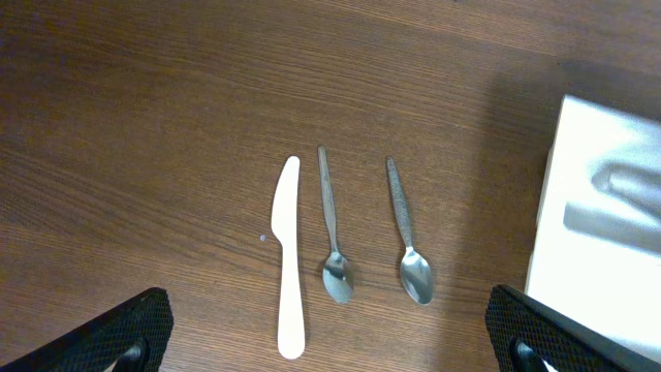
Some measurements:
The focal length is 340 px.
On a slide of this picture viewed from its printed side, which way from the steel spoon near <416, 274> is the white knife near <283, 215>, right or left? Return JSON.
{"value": "left"}
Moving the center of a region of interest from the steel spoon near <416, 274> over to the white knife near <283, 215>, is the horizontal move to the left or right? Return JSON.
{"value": "left"}
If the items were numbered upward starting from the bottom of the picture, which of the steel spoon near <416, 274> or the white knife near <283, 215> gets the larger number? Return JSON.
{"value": "the white knife"}
